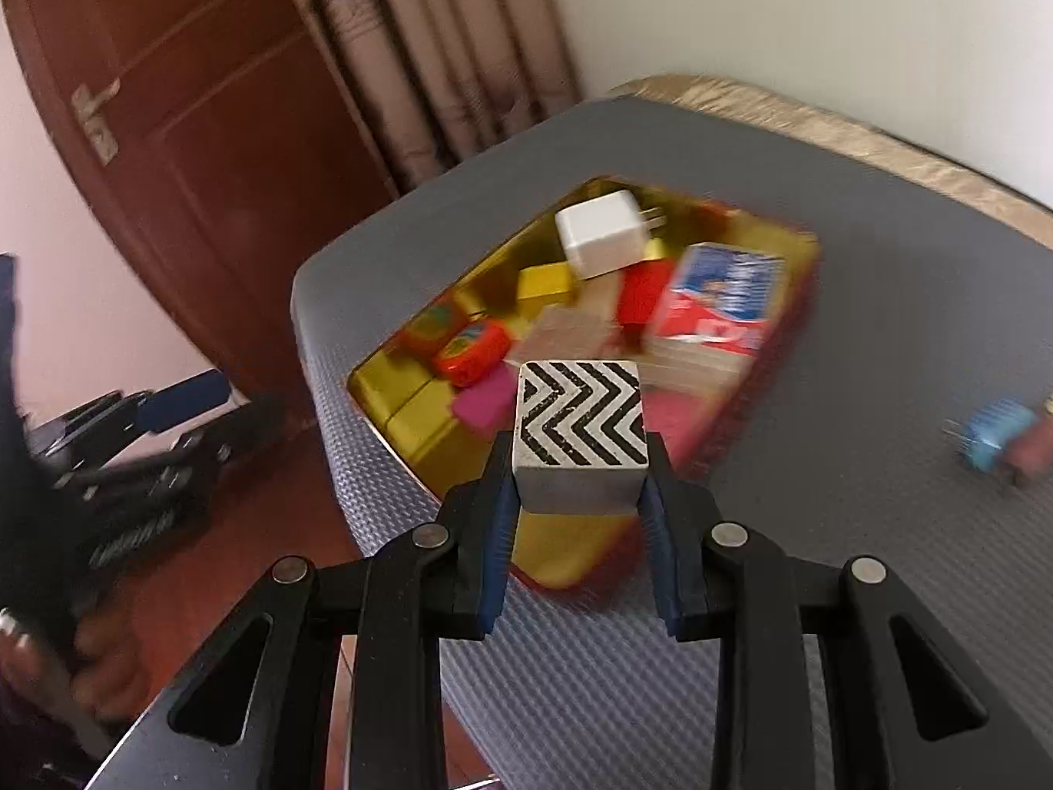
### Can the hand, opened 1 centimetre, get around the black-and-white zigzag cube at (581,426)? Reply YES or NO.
NO

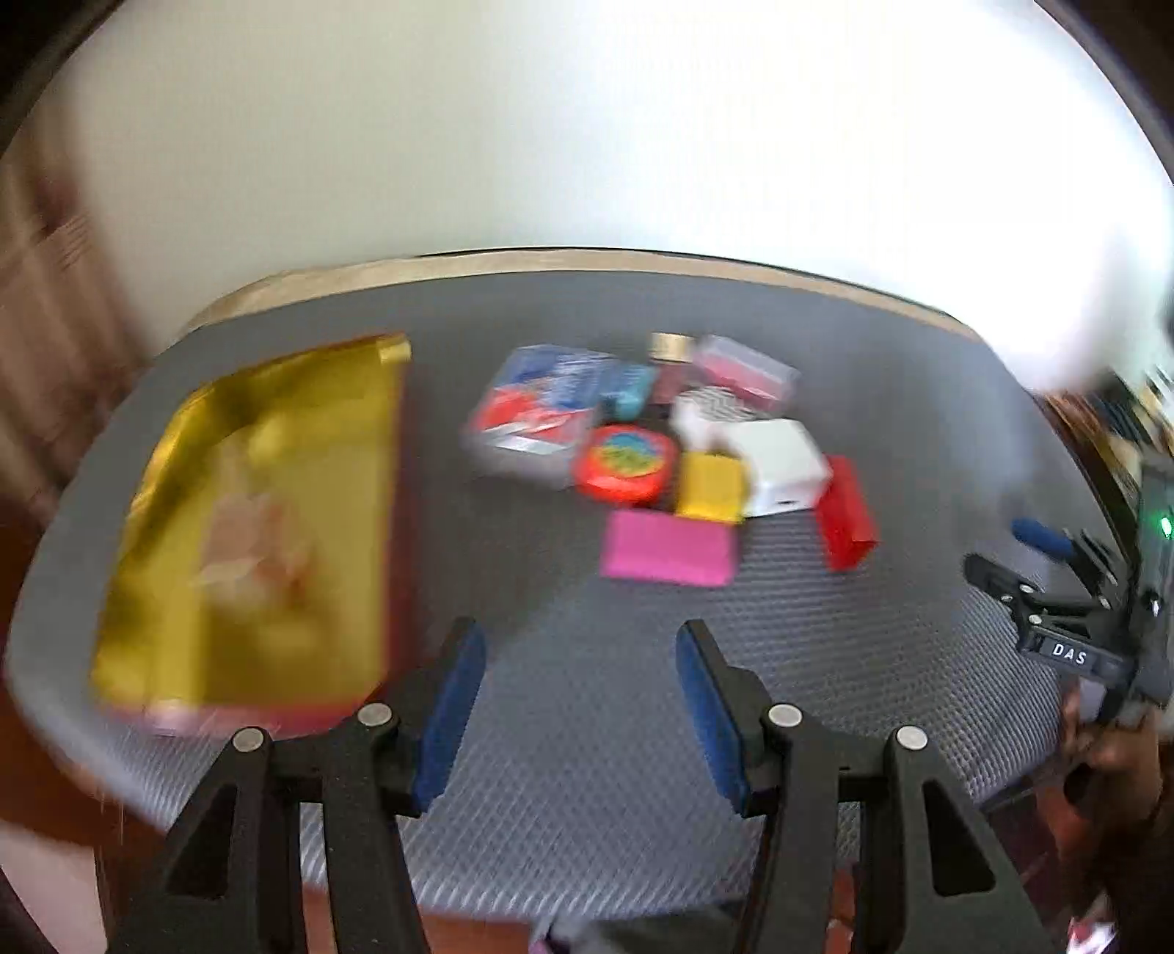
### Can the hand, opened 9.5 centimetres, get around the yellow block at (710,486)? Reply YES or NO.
YES

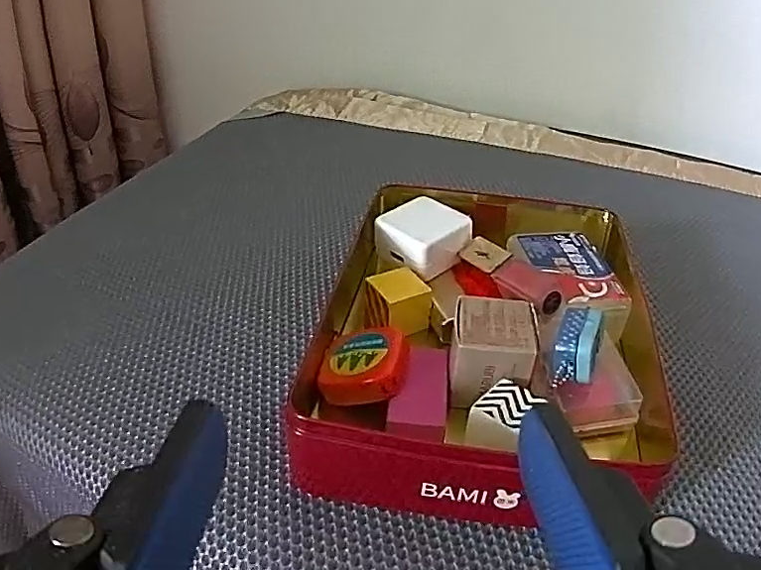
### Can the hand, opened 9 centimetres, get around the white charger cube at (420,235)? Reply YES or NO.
YES

